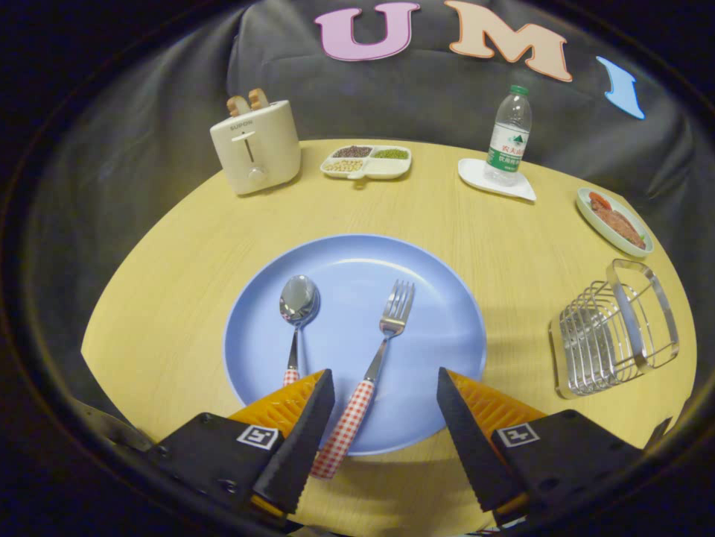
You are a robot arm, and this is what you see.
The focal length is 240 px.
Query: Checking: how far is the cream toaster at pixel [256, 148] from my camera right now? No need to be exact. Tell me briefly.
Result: In this image, the depth of the cream toaster at pixel [256, 148] is roughly 13 inches.
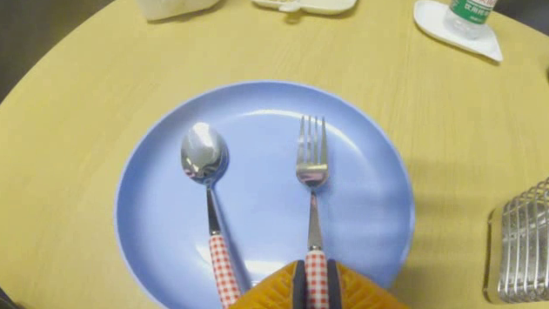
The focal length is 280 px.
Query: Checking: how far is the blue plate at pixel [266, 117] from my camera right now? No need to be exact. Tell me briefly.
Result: In this image, the depth of the blue plate at pixel [266, 117] is roughly 10 inches.
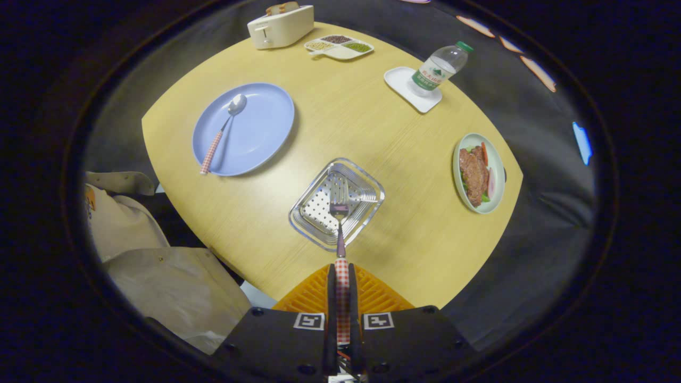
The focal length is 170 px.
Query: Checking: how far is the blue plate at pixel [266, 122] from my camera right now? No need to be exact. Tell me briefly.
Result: In this image, the depth of the blue plate at pixel [266, 122] is roughly 11 inches.
